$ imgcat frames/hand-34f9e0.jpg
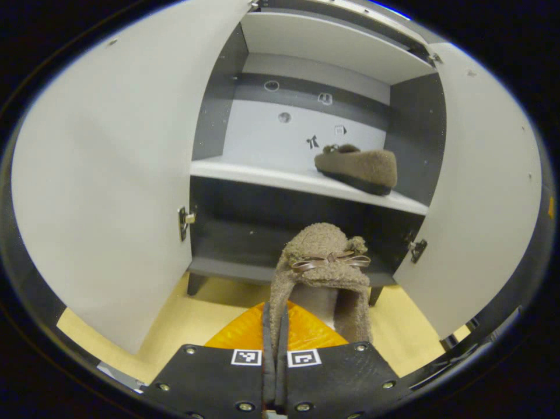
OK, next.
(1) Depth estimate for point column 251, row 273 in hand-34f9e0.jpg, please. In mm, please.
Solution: Close to 320 millimetres.
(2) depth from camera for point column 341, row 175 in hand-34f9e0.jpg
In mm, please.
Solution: About 329 millimetres from the camera.
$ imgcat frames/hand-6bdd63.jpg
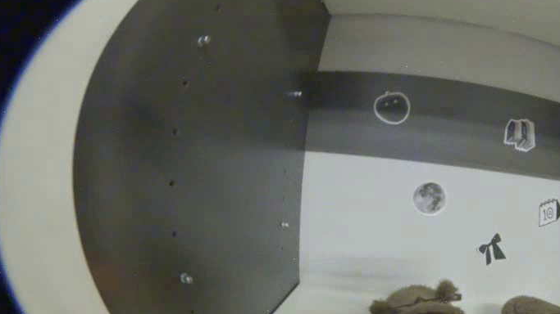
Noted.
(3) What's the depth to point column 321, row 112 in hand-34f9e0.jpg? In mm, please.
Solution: The camera is 480 millimetres from point column 321, row 112 in hand-34f9e0.jpg.
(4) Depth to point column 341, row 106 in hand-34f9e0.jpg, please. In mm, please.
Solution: Looks like 472 millimetres.
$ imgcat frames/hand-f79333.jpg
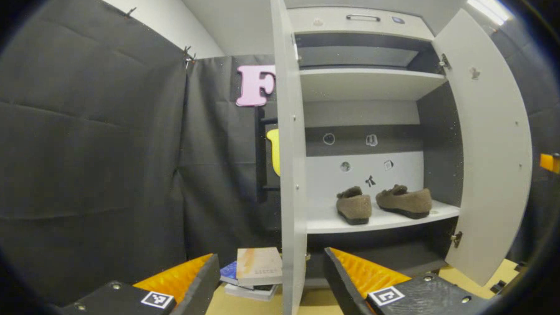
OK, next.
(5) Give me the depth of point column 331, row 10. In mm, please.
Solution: Roughly 499 millimetres from the viewpoint.
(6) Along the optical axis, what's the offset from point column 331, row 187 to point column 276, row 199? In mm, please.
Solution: 299 millimetres more distance.
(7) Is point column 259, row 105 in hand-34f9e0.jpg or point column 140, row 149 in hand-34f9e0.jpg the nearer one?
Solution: Pretty sure it's point column 140, row 149 in hand-34f9e0.jpg.
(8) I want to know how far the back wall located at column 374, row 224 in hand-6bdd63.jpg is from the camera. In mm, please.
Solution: Estimated at 293 millimetres.
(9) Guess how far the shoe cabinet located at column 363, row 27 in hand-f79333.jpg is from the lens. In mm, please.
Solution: It's 470 millimetres away.
